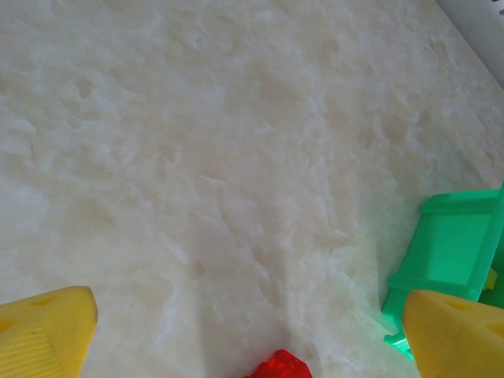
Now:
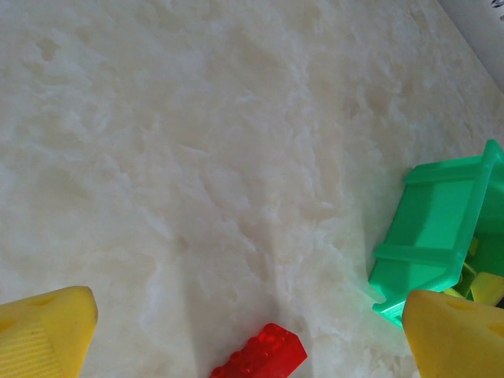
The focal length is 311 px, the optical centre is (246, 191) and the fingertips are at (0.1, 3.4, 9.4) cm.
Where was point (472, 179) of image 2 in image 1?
[489, 213]
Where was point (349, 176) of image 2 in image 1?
[363, 205]
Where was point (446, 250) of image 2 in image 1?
[460, 285]
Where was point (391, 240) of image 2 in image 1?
[405, 270]
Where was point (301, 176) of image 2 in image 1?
[315, 205]
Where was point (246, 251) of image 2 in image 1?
[259, 277]
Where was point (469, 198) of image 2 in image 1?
[485, 233]
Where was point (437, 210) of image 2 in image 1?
[452, 243]
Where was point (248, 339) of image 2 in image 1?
[258, 365]
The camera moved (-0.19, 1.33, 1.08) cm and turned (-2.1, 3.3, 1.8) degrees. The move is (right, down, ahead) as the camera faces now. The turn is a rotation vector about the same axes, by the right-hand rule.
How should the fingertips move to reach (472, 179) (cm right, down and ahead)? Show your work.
In image 1: (489, 213)
Lens distortion: small
Corrected for the turn = (489, 213) rotated by (2.1, -3.3, -1.8) degrees = (461, 194)
Shift in y = 194 - 179 = 15 px
Pixels from centre = 194 - 191 = 3 px
Depth = (focal length * move down - pixels from centre * move ahead) / shift = (311 * 1.33 - 3 * 1.08) / 15 = (413.63 - 3.24) / 15 = 410.39 / 15 = 27.4 cm
Right of the camera ≈ 20.2 cm
Down from the camera ≈ -1.1 cm
Offset = (right, down, depth) - fingertips = (20.2, -1.1, 27.4) - (0.1, 3.4, 9.4) = (20.1, -4.5, 18.0) cm
If I closed now, would that point be between the fingertips? no
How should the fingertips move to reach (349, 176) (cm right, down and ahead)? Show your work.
In image 1: (363, 205)
Lens distortion: small
Corrected for the turn = (363, 205) rotated by (2.1, -3.3, -1.8) degrees = (343, 190)
Shift in y = 190 - 176 = 14 px
Pixels from centre = 190 - 191 = -1 px
Depth = (focal length * move down - pixels from centre * move ahead) / shift = (311 * 1.33 - (-1) * 1.08) / 14 = (413.63 - (-1.08)) / 14 = 414.71 / 14 = 29.6 cm
Right of the camera = (x - centre x) * depth / focal length = (349 - 246) * 29.6 / 311 = 9.8 cm
Down from the camera = (y - centre y) * depth / focal length = (176 - 191) * 29.6 / 311 = -1.4 cm
Offset = (right, down, depth) - fingertips = (9.8, -1.4, 29.6) - (0.1, 3.4, 9.4) = (9.7, -4.8, 20.2) cm
If I closed now, would that point be between the fingertips? no
